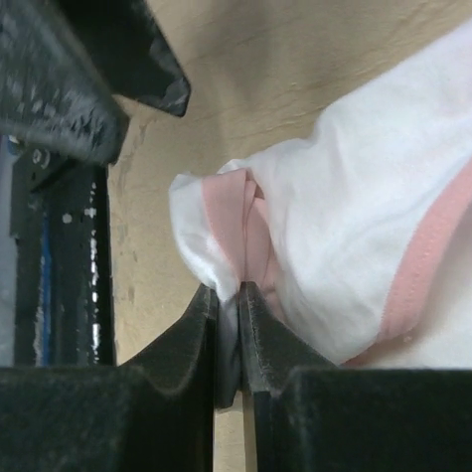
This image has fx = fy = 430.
[request] Euclidean distance, fingertips → the fabric near x=432, y=229? Measure in centimetres.
[reply] 7.1 cm
